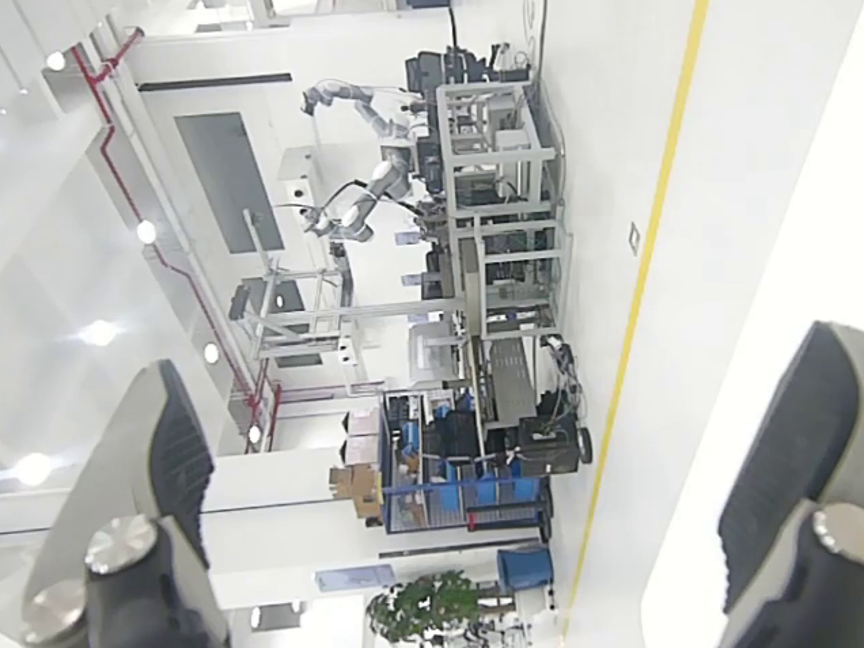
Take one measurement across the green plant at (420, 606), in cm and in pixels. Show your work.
Physical span: about 107.2 cm
Opposite edges: (370, 623), (476, 588)
Apparent span = sqrt((476 - 370)^2 + (623 - 588)^2) = 112 px
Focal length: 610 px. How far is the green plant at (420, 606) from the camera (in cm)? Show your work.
Depth = focal length * physical span / apparent span = 610 * 107.2 / 112 = 583.9 cm
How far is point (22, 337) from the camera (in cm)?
496.1
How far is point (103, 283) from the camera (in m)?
5.886
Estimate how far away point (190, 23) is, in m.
6.481
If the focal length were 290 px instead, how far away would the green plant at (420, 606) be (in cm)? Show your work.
Depth = focal length * physical span / apparent span = 290 * 107.2 / 112 = 277.6 cm
